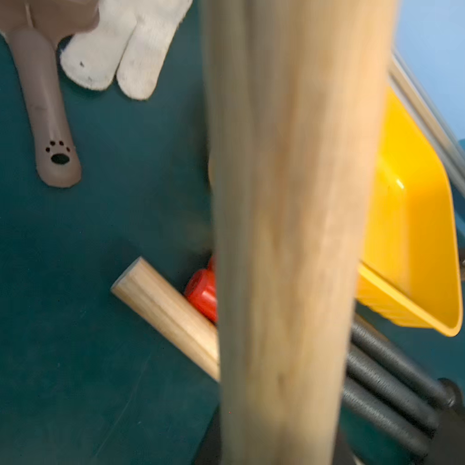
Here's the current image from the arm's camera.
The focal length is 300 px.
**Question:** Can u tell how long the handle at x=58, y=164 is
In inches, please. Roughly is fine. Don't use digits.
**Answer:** Three inches.

